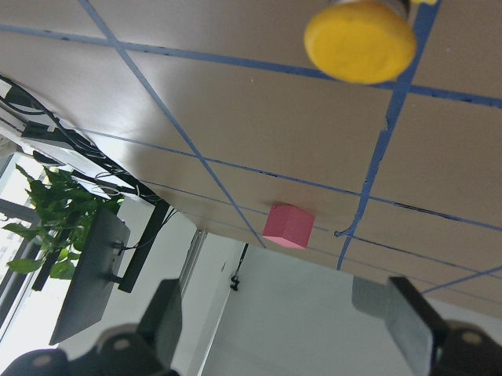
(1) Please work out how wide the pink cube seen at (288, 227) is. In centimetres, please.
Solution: It's about 7.6 cm across.
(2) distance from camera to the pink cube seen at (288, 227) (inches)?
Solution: About 23.7 in.
